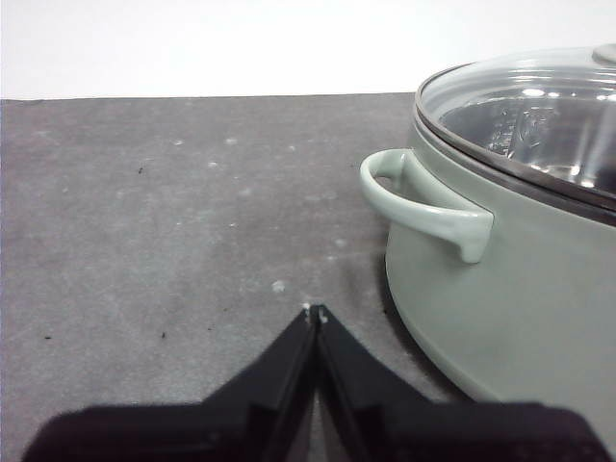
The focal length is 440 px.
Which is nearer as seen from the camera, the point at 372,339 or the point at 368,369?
the point at 368,369

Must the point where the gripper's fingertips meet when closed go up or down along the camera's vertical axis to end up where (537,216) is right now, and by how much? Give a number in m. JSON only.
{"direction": "up", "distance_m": 0.033}

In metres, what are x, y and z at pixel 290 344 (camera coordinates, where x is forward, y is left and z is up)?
(0.103, 0.006, -0.027)

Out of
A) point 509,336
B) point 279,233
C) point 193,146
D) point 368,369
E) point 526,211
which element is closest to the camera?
point 368,369

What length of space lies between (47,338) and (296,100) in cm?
52.5

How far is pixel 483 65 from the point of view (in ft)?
0.980

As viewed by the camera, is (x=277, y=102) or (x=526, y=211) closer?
(x=526, y=211)

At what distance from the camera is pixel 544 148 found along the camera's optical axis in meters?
0.328

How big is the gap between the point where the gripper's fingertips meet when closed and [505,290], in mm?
94

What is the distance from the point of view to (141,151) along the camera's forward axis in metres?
0.525

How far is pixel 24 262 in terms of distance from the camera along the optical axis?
343 mm

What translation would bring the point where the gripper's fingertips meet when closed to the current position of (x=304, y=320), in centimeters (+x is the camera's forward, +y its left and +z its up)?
(-1.5, 0.3, 0.3)

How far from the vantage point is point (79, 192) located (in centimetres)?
43.7

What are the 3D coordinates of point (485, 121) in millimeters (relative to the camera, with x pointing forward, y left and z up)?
(304, -118, 76)

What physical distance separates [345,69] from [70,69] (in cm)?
42.4

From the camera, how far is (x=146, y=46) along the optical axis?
663 mm

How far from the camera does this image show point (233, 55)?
2.246 ft

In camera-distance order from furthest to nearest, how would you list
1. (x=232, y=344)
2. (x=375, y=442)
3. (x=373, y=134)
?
(x=373, y=134) > (x=232, y=344) > (x=375, y=442)

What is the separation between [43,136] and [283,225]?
0.376 meters

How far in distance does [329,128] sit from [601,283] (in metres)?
0.480

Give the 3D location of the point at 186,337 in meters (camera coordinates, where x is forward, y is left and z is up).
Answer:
(0.281, 0.083, -0.068)

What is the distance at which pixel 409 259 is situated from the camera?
242mm

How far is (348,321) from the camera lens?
29.5cm

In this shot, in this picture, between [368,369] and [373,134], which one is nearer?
[368,369]

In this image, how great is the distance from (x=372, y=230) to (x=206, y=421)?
34.1 centimetres

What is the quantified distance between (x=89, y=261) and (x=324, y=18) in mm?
516

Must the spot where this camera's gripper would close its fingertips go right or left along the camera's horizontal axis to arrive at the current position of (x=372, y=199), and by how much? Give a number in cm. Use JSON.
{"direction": "right", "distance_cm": 2.5}
